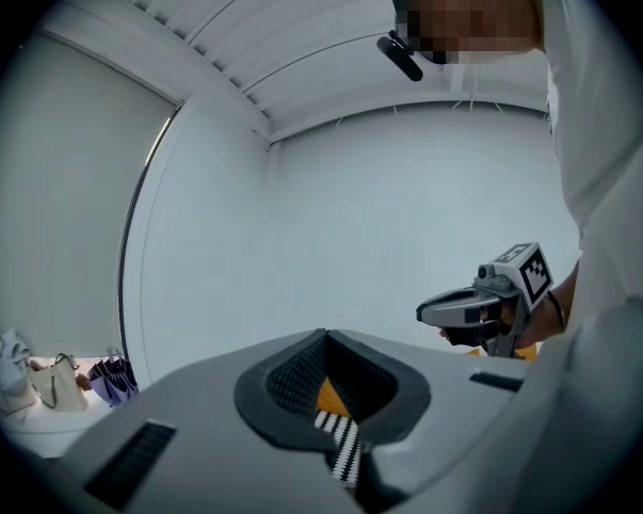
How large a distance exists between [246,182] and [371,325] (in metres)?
1.676

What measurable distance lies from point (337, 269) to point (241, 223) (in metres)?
0.970

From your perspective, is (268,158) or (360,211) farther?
(268,158)

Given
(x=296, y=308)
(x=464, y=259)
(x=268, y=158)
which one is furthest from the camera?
(x=268, y=158)

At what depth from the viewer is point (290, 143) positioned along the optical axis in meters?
1.631

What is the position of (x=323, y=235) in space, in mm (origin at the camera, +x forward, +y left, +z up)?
(1289, -17, 177)

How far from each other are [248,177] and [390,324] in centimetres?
179.7

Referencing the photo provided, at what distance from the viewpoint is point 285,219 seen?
1.466 metres

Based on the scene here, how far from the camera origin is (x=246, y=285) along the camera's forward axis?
1.425m

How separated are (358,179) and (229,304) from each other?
1516mm

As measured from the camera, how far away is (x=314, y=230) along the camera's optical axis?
1.328m

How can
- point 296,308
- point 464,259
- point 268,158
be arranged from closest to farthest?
point 464,259 < point 296,308 < point 268,158

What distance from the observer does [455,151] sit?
948mm

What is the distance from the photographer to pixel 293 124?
145.1 cm

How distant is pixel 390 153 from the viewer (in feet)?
3.831

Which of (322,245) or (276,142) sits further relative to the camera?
(276,142)

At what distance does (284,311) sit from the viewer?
4.358 feet

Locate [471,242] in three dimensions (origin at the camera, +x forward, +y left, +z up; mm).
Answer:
(857, -1027, 96)

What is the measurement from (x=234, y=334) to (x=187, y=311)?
1.547 ft

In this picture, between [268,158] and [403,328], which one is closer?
[403,328]

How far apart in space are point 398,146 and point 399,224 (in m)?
0.737

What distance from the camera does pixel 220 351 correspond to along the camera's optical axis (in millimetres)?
1098

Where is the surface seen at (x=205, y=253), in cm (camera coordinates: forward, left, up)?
(108.8, 89.0, 2.6)
